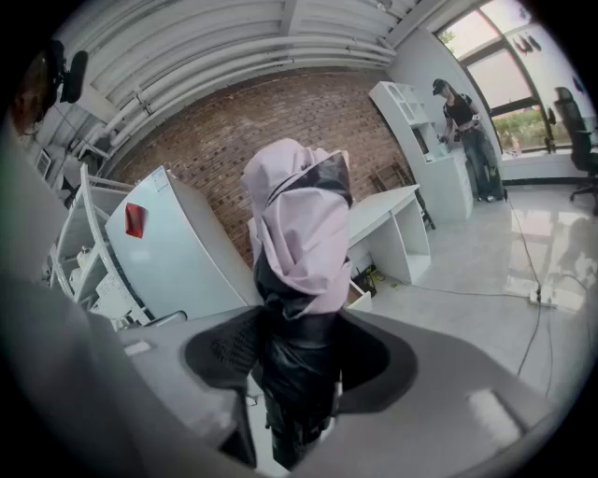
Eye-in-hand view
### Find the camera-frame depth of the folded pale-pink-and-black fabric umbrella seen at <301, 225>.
About 9 centimeters.

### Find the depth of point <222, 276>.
About 57 centimeters.

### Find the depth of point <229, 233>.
About 110 centimeters.

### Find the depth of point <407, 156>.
About 138 centimeters.

